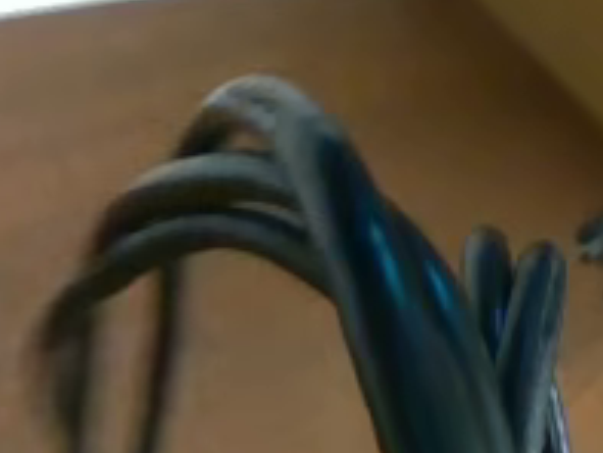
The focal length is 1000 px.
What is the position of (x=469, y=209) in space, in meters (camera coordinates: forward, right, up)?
(0.800, 0.137, 0.013)

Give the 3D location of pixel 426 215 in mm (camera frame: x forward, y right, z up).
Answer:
(773, 99, 8)

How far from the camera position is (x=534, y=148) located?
0.906 meters

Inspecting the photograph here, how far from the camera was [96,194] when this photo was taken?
2.109 feet

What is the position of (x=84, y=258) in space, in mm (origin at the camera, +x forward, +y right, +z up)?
(607, -119, -17)

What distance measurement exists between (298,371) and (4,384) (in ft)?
0.539

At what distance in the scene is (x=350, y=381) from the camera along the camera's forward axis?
0.632m

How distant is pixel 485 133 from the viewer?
2.908 feet

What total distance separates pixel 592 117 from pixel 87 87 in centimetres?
53.0

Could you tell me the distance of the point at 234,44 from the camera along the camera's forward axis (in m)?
0.800

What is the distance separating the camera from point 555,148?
0.925 m

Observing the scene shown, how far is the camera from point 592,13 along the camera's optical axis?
3.232ft

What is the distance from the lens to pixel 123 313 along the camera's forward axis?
596 millimetres

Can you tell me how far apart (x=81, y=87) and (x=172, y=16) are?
0.406ft

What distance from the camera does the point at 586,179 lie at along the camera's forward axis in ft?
3.001
